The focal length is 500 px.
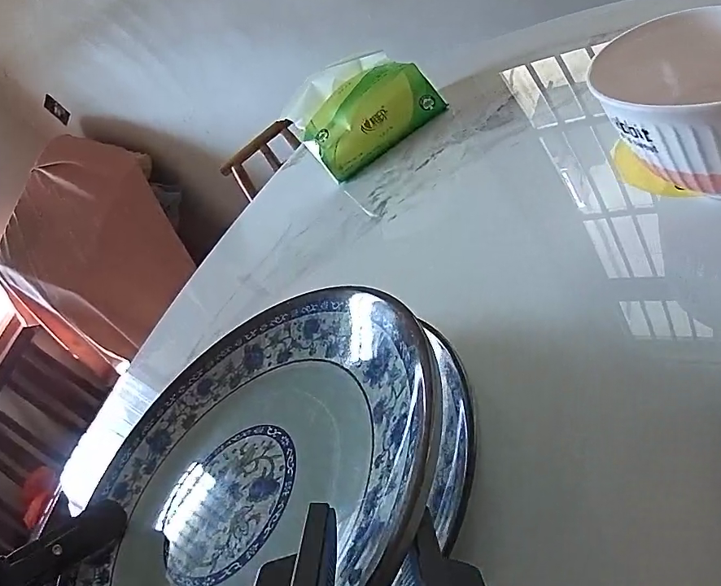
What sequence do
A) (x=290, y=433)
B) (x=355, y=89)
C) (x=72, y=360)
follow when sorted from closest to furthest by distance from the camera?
1. (x=290, y=433)
2. (x=355, y=89)
3. (x=72, y=360)

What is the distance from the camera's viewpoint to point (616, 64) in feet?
0.67

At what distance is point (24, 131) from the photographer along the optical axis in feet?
7.78

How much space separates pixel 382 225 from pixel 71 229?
6.908ft

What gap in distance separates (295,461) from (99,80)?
233.7cm

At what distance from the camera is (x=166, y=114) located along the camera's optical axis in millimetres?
1924

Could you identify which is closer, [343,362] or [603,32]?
[343,362]

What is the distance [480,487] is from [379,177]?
0.33m

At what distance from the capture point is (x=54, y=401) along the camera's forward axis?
2.42 metres

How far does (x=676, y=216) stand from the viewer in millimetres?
190

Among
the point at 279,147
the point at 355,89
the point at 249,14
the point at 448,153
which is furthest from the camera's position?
the point at 279,147

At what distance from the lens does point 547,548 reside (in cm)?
13.1

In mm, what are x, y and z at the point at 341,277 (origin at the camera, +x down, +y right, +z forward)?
(-11, -13, 351)

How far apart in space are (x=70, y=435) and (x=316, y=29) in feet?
8.06

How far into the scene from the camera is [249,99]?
165.6 cm

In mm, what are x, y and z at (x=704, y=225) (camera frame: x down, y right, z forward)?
(-36, 144, 176)

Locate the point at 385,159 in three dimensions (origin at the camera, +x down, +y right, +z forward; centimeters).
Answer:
(-12.8, 2.3, 46.6)

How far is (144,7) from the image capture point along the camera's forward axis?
1456 mm

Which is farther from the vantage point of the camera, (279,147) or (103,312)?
(103,312)

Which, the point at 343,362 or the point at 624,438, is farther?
the point at 343,362

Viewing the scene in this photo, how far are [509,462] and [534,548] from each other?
35mm

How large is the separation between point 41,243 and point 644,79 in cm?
240.1

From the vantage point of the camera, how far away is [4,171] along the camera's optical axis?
2.32m
